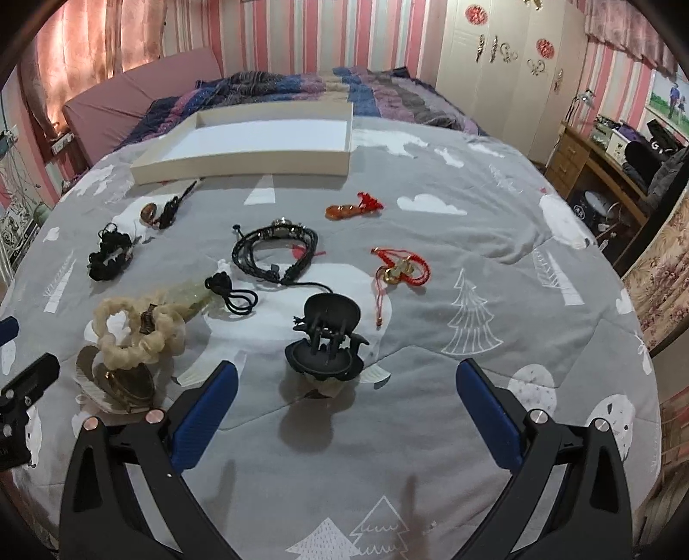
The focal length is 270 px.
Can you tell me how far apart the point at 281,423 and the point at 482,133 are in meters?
1.408

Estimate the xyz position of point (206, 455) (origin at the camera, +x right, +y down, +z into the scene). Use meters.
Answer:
(-0.086, 0.106, 0.121)

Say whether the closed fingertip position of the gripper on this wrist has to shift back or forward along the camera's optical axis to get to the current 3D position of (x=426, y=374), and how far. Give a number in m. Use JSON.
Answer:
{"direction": "forward", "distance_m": 0.036}

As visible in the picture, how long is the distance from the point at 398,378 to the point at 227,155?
0.298 m

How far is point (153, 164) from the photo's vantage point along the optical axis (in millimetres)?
266

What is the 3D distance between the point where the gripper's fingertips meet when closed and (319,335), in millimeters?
18

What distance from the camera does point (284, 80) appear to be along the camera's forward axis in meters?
1.341

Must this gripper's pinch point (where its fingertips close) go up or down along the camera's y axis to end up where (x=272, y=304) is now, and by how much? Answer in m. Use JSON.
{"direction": "up", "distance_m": 0.021}

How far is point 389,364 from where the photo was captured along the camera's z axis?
0.169 metres

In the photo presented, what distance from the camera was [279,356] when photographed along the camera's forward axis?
16.7cm

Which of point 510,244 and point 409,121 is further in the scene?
point 409,121

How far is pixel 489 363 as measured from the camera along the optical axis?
0.170 meters

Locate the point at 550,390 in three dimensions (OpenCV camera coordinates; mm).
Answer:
(166, 87, 153)

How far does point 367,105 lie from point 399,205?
45.84 inches

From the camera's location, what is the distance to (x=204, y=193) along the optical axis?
273 mm

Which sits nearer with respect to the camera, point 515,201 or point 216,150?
point 515,201

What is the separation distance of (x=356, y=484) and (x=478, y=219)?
280mm

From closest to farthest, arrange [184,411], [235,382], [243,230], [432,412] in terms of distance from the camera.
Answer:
1. [184,411]
2. [235,382]
3. [432,412]
4. [243,230]

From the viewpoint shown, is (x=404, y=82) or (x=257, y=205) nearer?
(x=257, y=205)

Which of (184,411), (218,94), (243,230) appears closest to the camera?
(184,411)

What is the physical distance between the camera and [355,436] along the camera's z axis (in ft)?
0.456

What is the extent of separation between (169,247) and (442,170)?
0.348m

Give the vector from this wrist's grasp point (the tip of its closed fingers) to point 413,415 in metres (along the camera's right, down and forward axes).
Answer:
(0.041, 0.047, 0.018)

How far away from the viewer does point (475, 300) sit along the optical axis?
203 millimetres

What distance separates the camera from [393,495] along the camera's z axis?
0.381 ft

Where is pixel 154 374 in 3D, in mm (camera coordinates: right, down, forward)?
(-137, 66, 147)

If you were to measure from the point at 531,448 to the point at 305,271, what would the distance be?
19.0cm
